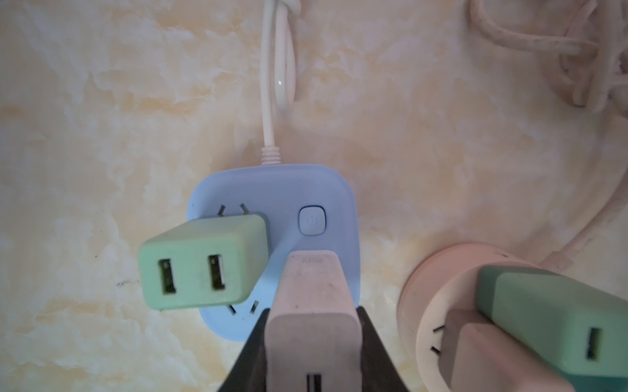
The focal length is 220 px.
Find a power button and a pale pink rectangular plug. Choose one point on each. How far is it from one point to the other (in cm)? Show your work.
Power button: at (311, 220), depth ≈ 12.3 cm
Pale pink rectangular plug: at (311, 282), depth ≈ 9.0 cm
Difference across the image ≈ 2.0 cm
Depth difference = 12.3 - 9.0 = 3.3 cm
Total distance = √(difference across the image² + depth difference²) = √(2.0² + 3.3²) = 3.9 cm
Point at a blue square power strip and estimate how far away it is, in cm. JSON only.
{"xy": [282, 189], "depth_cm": 12.2}
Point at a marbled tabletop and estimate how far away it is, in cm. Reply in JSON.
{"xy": [101, 101], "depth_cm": 14.6}
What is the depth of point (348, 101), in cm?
14.6
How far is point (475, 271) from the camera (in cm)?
12.8
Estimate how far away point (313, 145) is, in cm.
14.9
